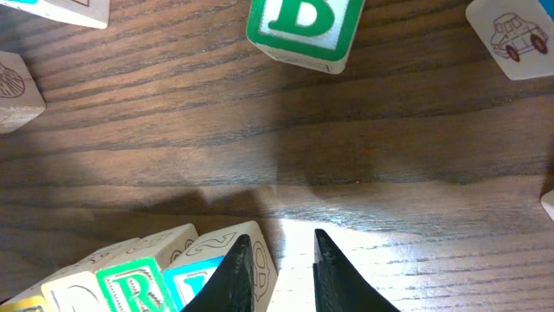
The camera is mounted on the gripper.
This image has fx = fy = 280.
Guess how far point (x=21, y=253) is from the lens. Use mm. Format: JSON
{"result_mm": 159}

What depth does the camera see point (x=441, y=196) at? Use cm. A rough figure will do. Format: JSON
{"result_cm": 11}

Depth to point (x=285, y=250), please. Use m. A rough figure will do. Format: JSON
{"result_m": 0.12}

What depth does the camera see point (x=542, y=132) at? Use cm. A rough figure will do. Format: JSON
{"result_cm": 10}

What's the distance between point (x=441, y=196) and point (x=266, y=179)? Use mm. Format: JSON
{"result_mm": 68}

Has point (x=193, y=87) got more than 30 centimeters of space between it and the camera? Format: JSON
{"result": false}

